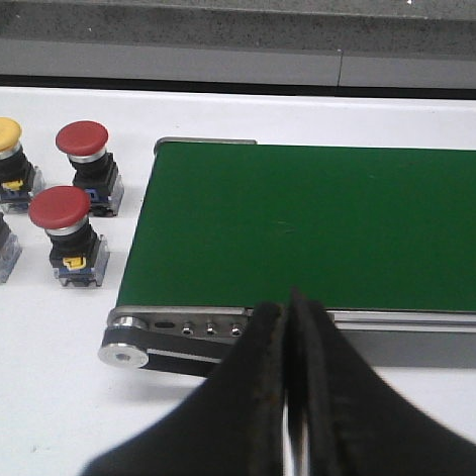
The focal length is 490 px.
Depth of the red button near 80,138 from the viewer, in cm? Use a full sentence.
The distance between the lens and the red button near 80,138 is 37.7 cm.
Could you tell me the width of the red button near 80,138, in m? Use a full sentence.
To grasp the red button near 80,138, the gripper must open about 0.037 m.
